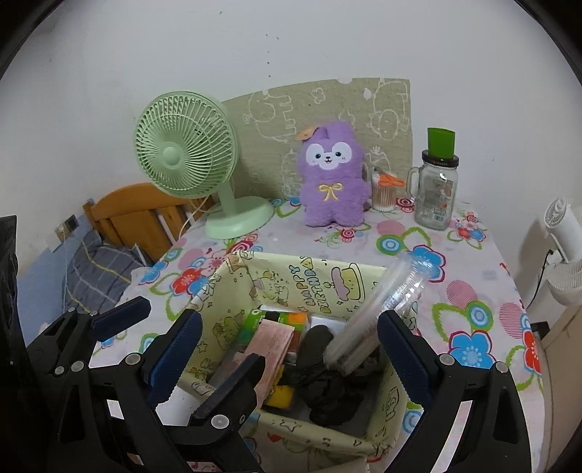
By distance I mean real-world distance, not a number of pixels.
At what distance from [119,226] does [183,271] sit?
0.789 m

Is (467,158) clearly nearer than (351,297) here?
No

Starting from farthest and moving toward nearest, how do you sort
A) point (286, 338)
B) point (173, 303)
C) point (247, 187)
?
1. point (247, 187)
2. point (173, 303)
3. point (286, 338)

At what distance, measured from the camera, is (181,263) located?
1.402 ft

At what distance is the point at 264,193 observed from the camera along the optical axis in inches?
23.16

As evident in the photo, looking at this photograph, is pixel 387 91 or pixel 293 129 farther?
pixel 293 129

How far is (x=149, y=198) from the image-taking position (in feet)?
2.228

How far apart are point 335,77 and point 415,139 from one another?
0.218 meters

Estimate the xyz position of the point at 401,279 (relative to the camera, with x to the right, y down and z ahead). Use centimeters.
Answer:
(8.1, 2.2, 14.7)

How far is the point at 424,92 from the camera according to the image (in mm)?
317

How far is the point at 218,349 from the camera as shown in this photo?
22.0cm

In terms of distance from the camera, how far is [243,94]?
430mm

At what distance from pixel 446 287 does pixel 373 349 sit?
0.636 ft

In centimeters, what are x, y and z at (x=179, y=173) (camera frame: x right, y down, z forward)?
(-19.0, -13.2, 34.2)

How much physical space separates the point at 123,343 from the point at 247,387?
1.087 ft

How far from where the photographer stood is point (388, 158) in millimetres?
439

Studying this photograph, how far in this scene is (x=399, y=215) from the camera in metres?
0.417
